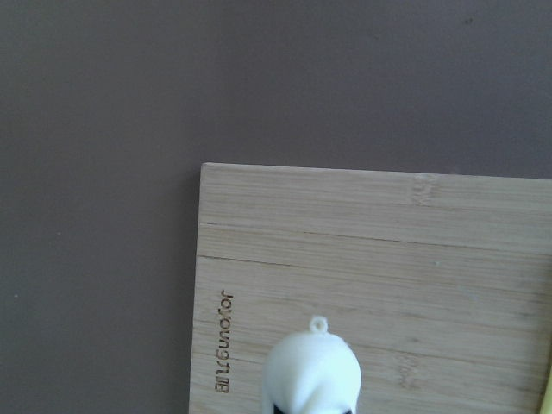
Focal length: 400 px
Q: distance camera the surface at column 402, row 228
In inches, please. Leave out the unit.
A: 9.6
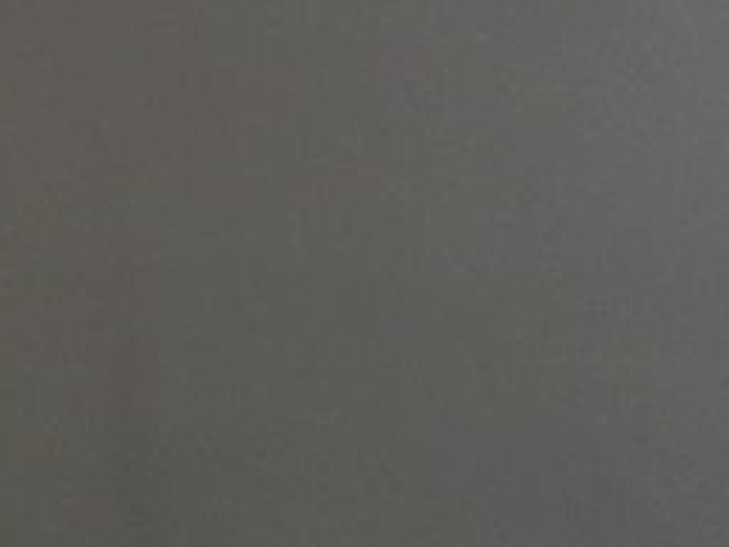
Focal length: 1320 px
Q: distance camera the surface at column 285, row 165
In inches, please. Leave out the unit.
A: 9.7
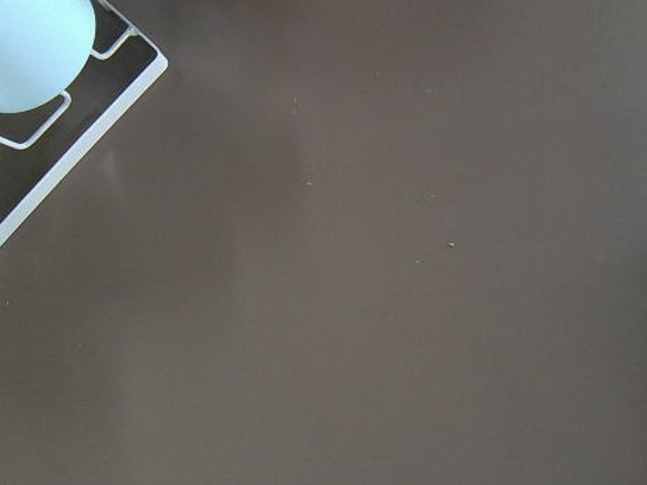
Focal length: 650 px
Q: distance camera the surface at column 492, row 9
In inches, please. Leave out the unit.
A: 15.3
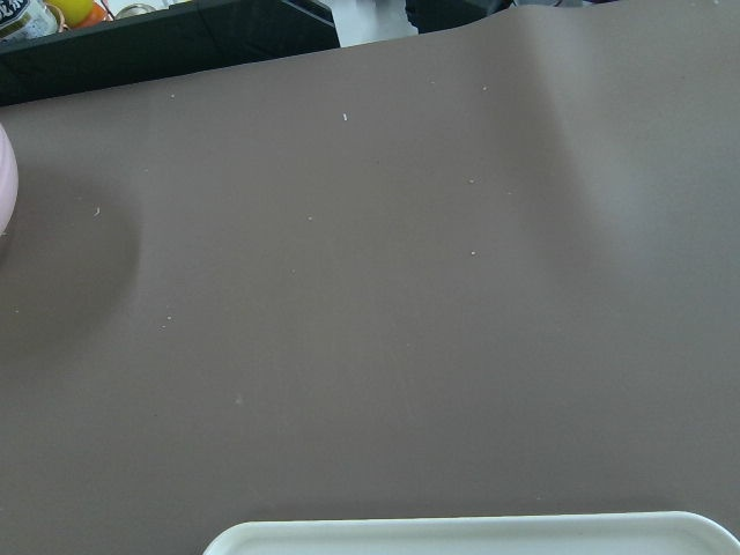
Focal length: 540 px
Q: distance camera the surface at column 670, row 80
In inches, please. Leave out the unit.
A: 16.1
